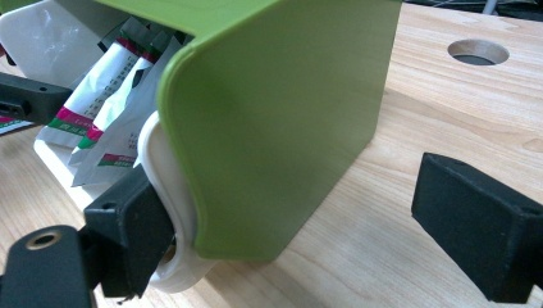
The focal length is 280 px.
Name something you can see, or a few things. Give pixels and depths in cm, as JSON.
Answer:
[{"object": "green box", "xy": [282, 109], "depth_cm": 9.5}, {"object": "tray", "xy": [159, 167], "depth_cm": 7.0}]

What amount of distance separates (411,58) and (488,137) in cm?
11.4

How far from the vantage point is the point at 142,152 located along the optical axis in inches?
2.64

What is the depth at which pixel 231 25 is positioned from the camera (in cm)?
6.5

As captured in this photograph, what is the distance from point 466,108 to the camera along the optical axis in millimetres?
216

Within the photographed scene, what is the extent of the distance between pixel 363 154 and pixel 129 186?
0.538 feet

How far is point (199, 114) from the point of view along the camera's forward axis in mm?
68

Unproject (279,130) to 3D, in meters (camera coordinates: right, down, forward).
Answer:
(0.003, -0.008, 0.100)

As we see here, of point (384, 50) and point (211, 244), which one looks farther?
point (384, 50)

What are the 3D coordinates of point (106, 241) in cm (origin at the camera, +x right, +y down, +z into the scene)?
(-3.6, 1.9, 6.1)

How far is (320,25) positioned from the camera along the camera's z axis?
3.63 inches

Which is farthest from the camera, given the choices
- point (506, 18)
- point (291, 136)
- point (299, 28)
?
point (506, 18)

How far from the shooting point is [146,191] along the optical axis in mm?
68

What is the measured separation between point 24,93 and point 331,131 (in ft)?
0.506

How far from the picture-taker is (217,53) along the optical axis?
0.210 ft

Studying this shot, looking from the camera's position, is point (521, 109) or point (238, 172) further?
point (521, 109)

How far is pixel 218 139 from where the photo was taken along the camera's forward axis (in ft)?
0.252
